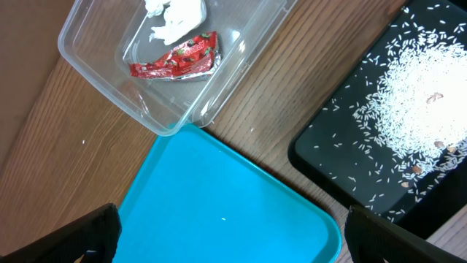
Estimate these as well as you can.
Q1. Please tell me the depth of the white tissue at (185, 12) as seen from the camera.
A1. It's roughly 30.8 centimeters from the lens.

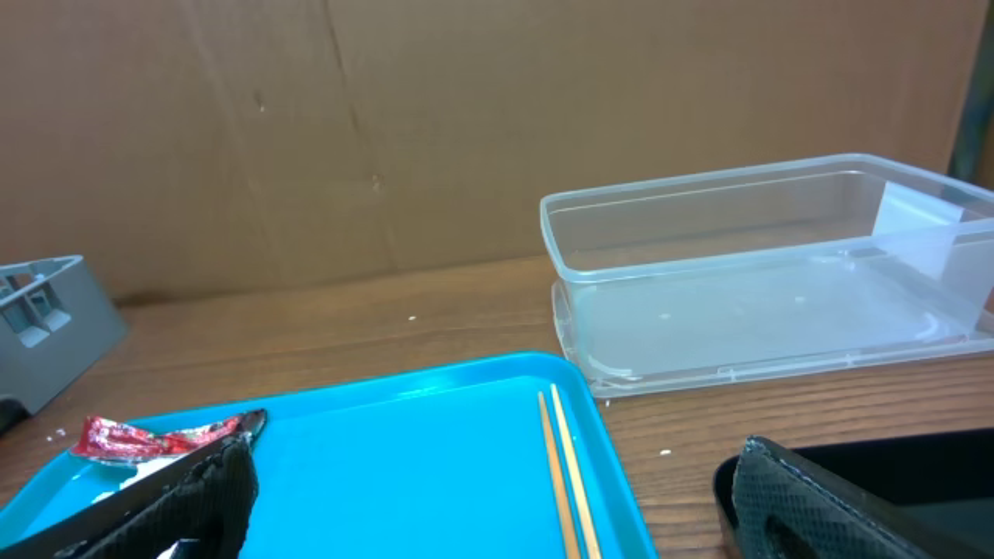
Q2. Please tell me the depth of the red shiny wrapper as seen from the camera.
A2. It's roughly 36.6 centimeters from the lens.

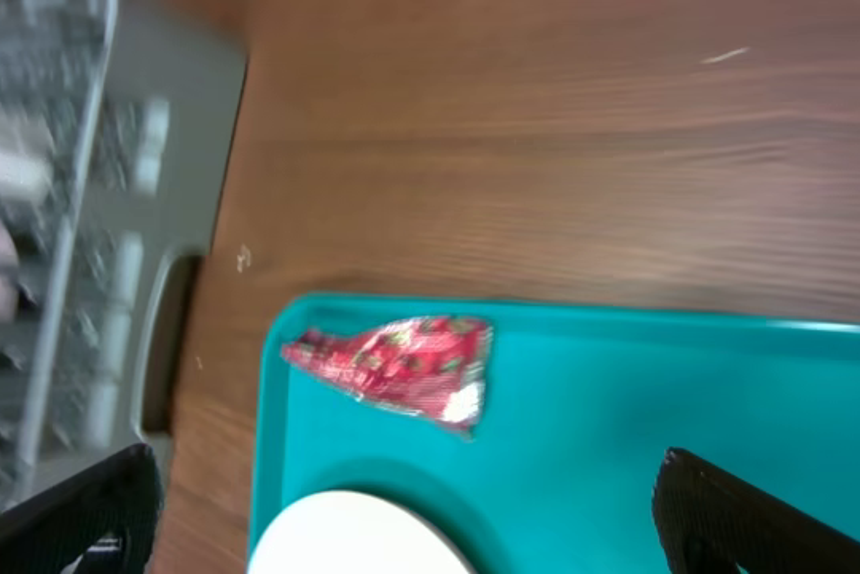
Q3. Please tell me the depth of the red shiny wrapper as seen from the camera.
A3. It's roughly 29.4 centimeters from the lens.

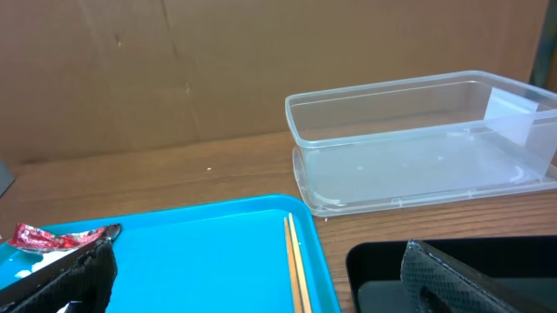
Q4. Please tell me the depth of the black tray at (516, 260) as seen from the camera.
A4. It's roughly 25.6 centimeters from the lens.

